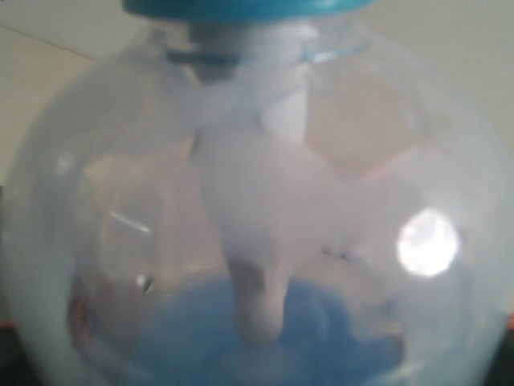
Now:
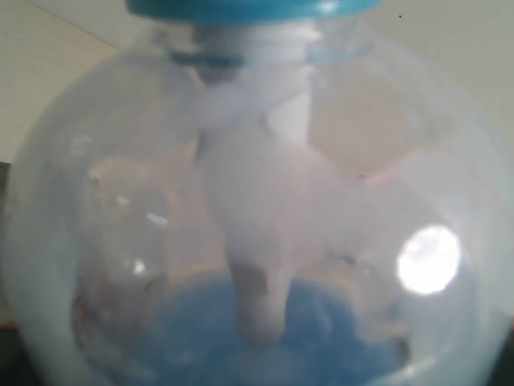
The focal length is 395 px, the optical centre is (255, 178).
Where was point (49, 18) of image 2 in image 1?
out of view
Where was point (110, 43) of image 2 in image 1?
[57, 45]
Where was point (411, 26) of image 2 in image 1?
out of view
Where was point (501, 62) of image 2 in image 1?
[447, 14]
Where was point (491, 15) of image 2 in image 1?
out of view
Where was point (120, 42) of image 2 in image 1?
[67, 42]
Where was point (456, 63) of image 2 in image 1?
[404, 21]
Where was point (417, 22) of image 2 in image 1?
out of view
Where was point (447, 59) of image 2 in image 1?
[395, 18]
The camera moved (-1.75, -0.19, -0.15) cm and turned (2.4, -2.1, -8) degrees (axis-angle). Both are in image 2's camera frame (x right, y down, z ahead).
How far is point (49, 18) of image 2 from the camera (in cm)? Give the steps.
Same point in image 1: out of view, so can't triangulate
Depth by eye ≈ 58.0 cm
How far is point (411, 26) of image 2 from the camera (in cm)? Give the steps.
Same point in image 1: out of view, so can't triangulate
Depth by eye ≈ 36.7 cm
